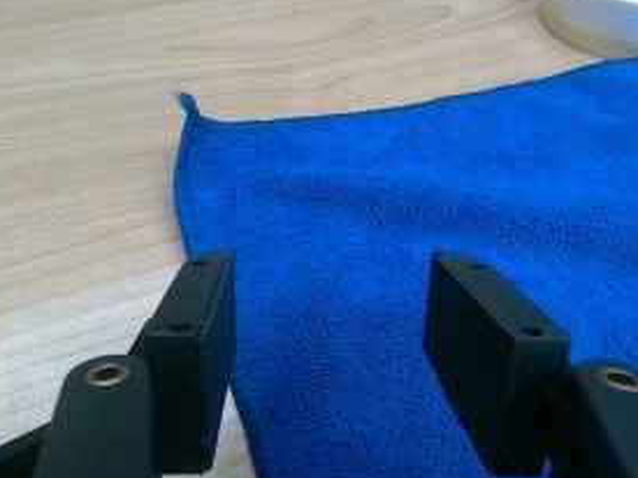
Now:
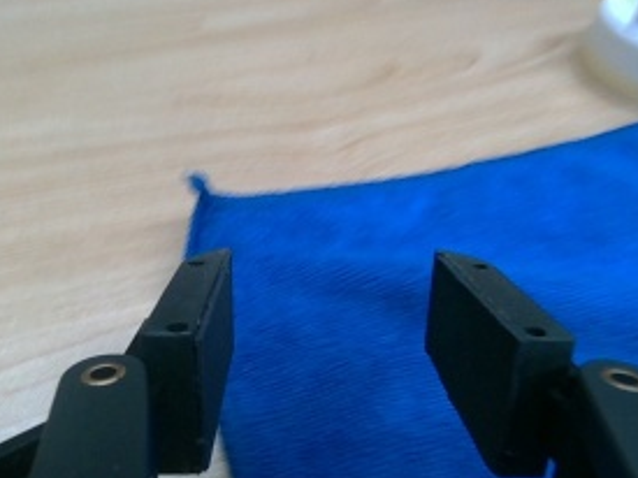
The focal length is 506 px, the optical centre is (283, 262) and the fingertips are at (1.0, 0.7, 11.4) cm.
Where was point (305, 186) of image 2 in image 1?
[286, 115]
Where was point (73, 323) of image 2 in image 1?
[76, 229]
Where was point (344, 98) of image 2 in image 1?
[324, 45]
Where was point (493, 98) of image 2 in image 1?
[461, 46]
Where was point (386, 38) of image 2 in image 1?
out of view
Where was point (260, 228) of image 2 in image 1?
[246, 149]
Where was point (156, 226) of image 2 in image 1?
[151, 151]
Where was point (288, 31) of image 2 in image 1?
out of view
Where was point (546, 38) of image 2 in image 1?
out of view
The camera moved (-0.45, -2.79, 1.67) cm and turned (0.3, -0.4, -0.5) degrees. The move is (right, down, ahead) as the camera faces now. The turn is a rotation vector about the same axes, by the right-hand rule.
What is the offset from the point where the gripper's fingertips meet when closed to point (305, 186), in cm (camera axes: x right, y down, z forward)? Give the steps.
Match in image 1: (286, 115)
Lens distortion: small
With the camera's turn undone = (286, 115) rotated by (-0.3, 0.4, 0.5) degrees = (291, 118)
Shift in y = 118 - 186 = -68 px
Pixels from centre = 118 - 262 = -144 px
Depth = (focal length * move down - pixels from centre * move ahead) / shift = (506 * (-2.79) - (-144) * 1.67) / (-68) = (-1411.74 - (-240.48)) / (-68) = -1171.26 / (-68) = 17.2 cm
Right of the camera = (x - centre x) * depth / focal length = (305 - 283) * 17.2 / 506 = 0.7 cm
Down from the camera = (y - centre y) * depth / focal length = (186 - 262) * 17.2 / 506 = -2.6 cm
Offset = (right, down, depth) - fingertips = (0.7, -2.6, 17.2) - (1.0, 0.7, 11.4) = (-0.3, -3.3, 5.8) cm
Between the fingers? no
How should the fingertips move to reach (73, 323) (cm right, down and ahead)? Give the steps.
Match in image 1: (76, 229)
Lens distortion: small
With the camera's turn undone = (76, 229) rotated by (-0.3, 0.4, 0.5) degrees = (80, 230)
Shift in y = 230 - 323 = -93 px
Pixels from centre = 230 - 262 = -32 px
Depth = (focal length * move down - pixels from centre * move ahead) / shift = (506 * (-2.79) - (-32) * 1.67) / (-93) = (-1411.74 - (-53.44)) / (-93) = -1358.3 / (-93) = 14.6 cm
Right of the camera = (x - centre x) * depth / focal length = (73 - 283) * 14.6 / 506 = -6.1 cm
Down from the camera = (y - centre y) * depth / focal length = (323 - 262) * 14.6 / 506 = 1.8 cm
Offset = (right, down, depth) - fingertips = (-6.1, 1.8, 14.6) - (1.0, 0.7, 11.4) = (-7.1, 1.1, 3.2) cm
Between the fingers? no
